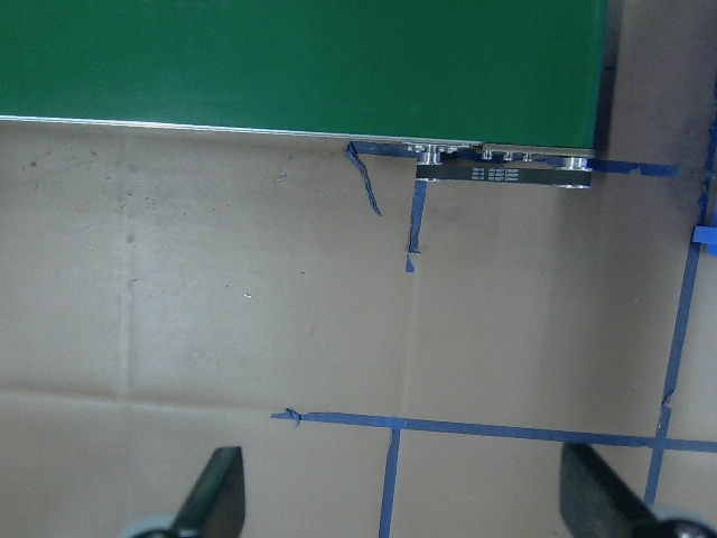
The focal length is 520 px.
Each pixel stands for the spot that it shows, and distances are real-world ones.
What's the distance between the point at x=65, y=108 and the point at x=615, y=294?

about 45.7 cm

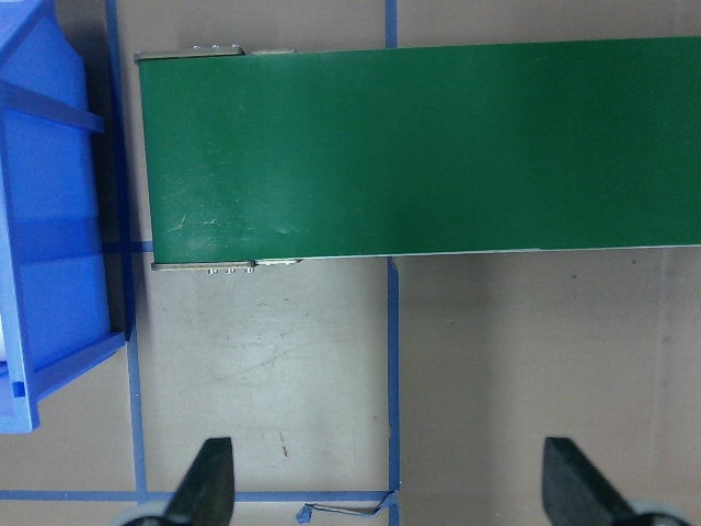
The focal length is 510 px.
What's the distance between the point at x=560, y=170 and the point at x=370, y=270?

about 17.4 cm

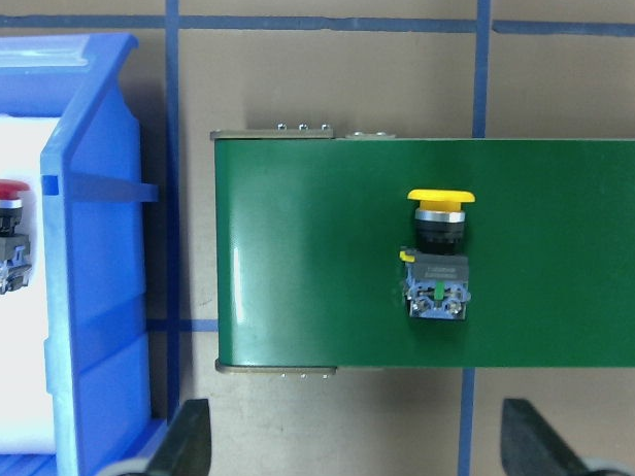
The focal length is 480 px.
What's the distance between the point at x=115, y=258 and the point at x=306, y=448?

about 21.5 cm

